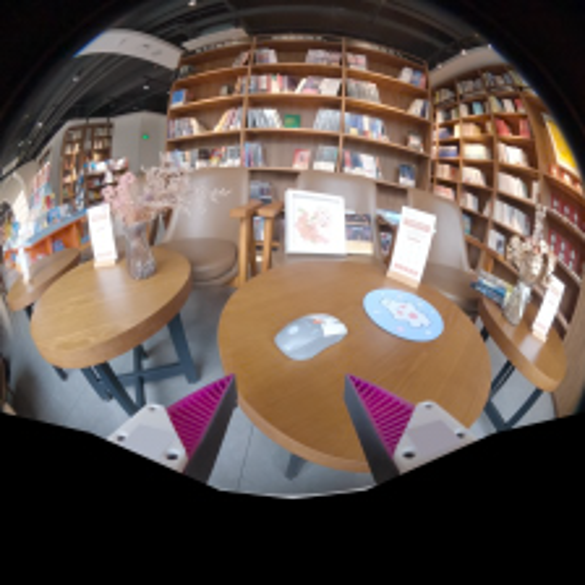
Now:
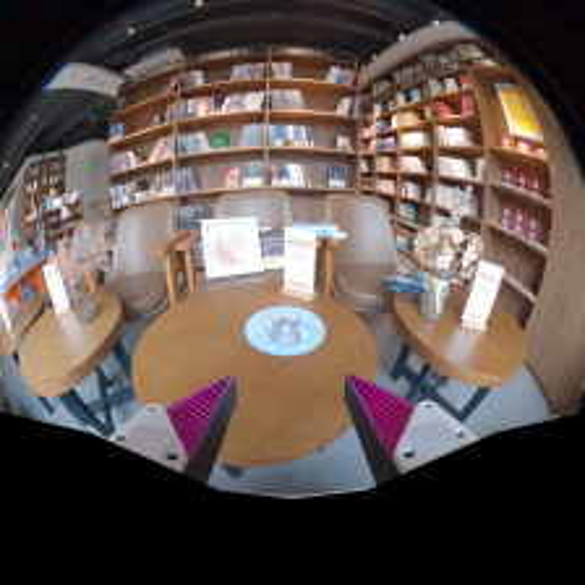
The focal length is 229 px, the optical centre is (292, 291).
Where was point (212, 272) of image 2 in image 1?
[293, 246]
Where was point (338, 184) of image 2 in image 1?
[407, 182]
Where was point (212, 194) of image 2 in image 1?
[281, 173]
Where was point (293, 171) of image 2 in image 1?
[366, 162]
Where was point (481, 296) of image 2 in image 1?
[548, 308]
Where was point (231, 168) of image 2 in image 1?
[301, 150]
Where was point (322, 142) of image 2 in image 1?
[394, 138]
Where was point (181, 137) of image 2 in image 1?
[252, 110]
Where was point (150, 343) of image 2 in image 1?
[243, 310]
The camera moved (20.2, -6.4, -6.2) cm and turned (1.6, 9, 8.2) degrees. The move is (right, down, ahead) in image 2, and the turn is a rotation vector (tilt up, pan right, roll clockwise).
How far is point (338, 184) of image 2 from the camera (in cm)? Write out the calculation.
Match in image 1: (407, 182)
Lens distortion: too large to triangulate
Depth ≈ 206.5 cm
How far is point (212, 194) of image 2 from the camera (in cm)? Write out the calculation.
Match in image 1: (281, 173)
Lens distortion: too large to triangulate
Depth ≈ 208.1 cm
